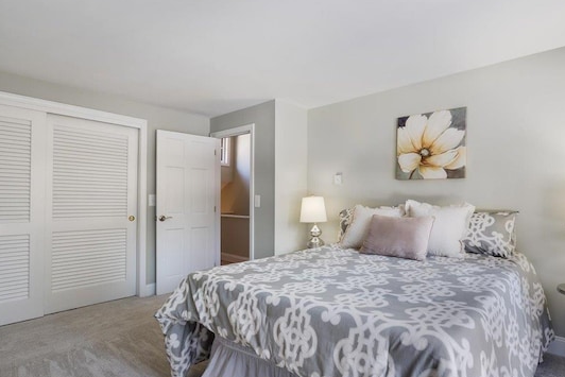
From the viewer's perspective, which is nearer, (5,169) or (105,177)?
(5,169)

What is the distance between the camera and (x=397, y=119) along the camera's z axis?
10.7 ft

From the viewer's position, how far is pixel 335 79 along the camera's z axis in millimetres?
3095

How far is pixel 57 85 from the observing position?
11.1 ft

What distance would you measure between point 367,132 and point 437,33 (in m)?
1.38

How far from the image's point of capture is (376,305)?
1371 millimetres

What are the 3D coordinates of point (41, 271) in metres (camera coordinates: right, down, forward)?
(-2.28, 0.79, 3.25)

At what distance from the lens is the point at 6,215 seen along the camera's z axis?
3.07 metres

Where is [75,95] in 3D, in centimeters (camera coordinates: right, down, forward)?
(-210, -95, 351)

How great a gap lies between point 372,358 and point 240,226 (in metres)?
4.77

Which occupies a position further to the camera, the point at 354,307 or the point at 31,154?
the point at 31,154

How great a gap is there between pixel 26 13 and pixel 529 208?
3.68 metres

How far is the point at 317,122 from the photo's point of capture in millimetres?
4009

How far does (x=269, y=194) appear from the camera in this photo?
3774 millimetres

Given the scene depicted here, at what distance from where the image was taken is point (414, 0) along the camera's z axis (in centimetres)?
185

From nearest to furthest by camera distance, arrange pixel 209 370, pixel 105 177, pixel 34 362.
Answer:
1. pixel 209 370
2. pixel 34 362
3. pixel 105 177

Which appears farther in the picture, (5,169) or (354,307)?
(5,169)

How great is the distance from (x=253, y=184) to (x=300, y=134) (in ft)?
2.72

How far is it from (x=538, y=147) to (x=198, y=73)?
2.86 m

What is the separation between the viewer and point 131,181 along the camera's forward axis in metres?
3.87

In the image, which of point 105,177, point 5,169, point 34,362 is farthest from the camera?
point 105,177

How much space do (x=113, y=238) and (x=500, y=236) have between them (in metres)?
3.74

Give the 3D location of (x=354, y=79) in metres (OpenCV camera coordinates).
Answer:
(0.67, -1.02, 3.08)
